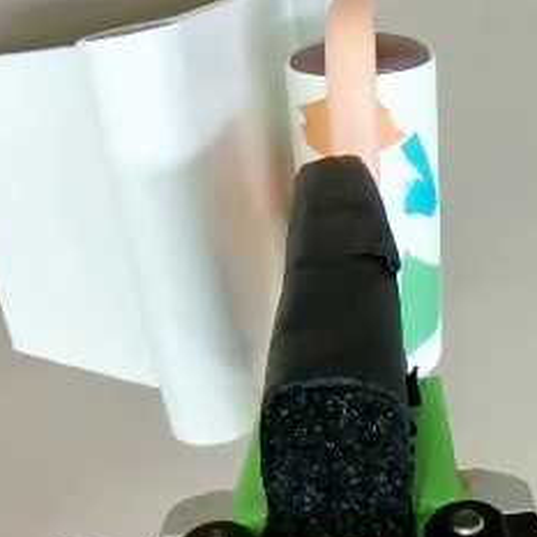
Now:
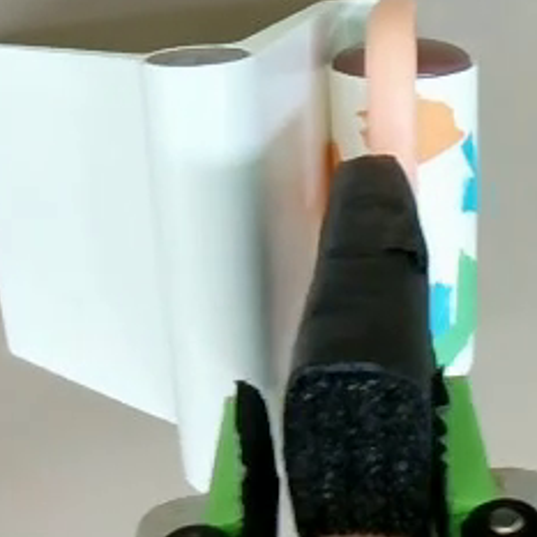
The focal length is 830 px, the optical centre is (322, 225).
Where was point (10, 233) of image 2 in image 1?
[1, 235]
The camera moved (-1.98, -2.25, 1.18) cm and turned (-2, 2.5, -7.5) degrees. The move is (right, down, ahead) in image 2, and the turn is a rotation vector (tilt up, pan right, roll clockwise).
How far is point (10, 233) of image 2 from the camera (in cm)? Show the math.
Same point in image 1: (1, 235)
Lens distortion: too large to triangulate
Depth by eye ≈ 23.8 cm
